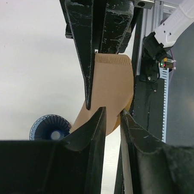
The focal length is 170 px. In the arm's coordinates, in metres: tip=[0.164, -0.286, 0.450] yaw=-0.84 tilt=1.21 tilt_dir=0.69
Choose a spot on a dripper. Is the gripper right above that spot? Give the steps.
Dripper: pixel (49, 127)
Where the gripper would land: (111, 114)
Offset right in the picture ≈ -0.135 m
Offset up in the picture ≈ 0.025 m, after correcting for the viewing angle (in raw pixels, the point is below the landing spot)
Picture right, in the arm's axes = (cos(yaw), sin(yaw)) = (cos(-0.84), sin(-0.84)) = (0.667, -0.745)
Picture up, in the arm's axes = (-sin(yaw), cos(yaw)) = (0.745, 0.667)
Move = offset right × picture right + offset up × picture up = -0.135 × (0.667, -0.745) + 0.025 × (0.745, 0.667) = (-0.071, 0.117) m
Target = tip + move = (0.164, -0.286) + (-0.071, 0.117) = (0.093, -0.169) m
Length of the move = √((-0.071)² + 0.117²) = 0.137 m
Lined up (within 0.02 m)? 0.137 ≥ 0.02, so no
